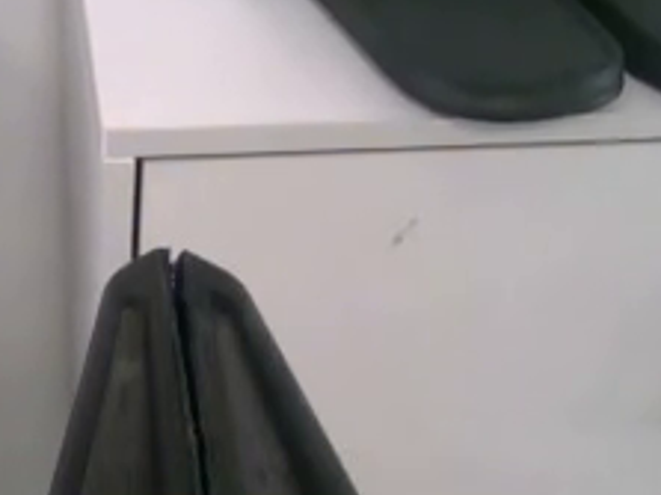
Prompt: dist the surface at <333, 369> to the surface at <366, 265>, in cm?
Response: 4.4 cm

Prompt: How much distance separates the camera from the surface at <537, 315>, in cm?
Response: 31.9 cm

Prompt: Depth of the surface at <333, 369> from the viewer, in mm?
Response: 313 mm

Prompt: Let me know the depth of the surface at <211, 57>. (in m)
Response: 0.268 m

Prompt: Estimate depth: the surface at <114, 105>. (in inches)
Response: 9.7 in

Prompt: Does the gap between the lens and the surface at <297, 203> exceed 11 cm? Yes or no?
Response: yes

